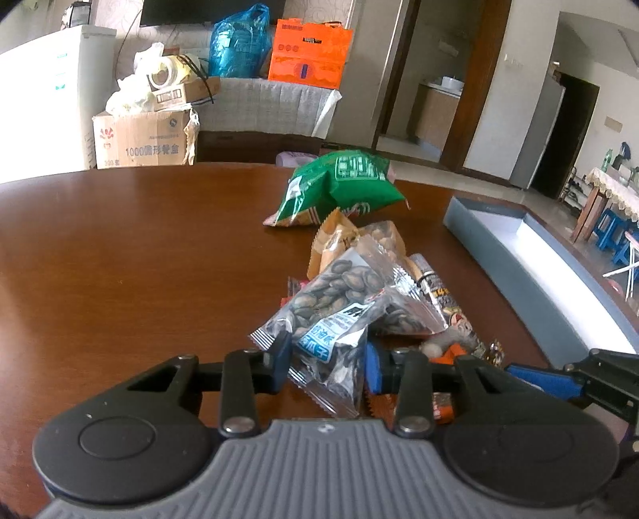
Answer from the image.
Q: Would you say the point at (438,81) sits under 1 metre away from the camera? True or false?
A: false
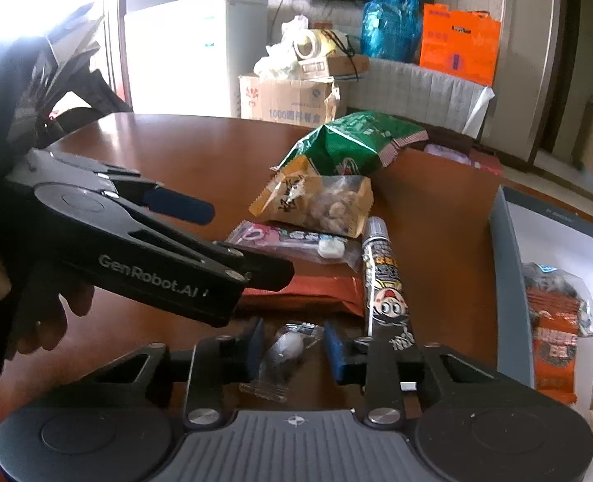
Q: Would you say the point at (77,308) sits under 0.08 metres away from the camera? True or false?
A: false
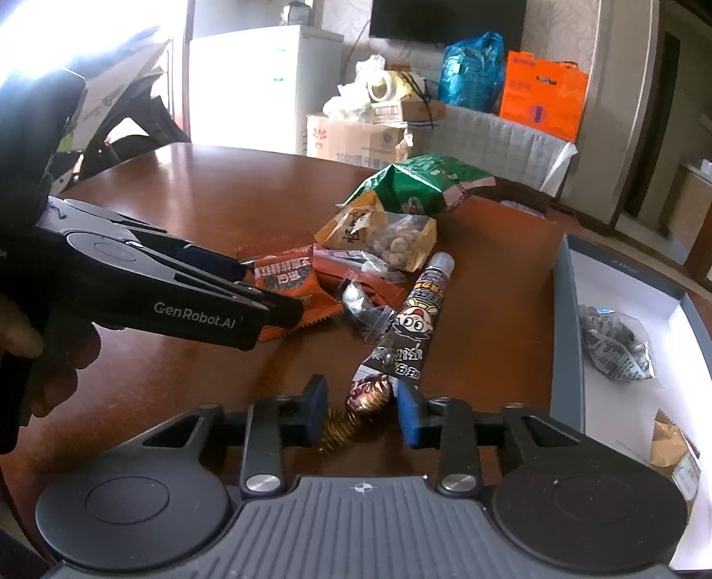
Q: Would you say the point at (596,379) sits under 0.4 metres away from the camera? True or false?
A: true
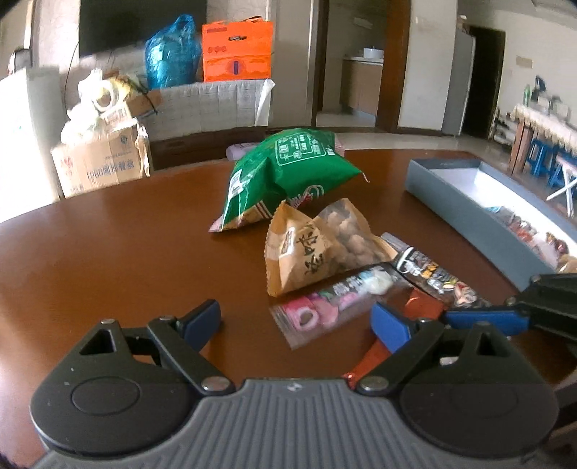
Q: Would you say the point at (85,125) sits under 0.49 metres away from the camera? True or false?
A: false
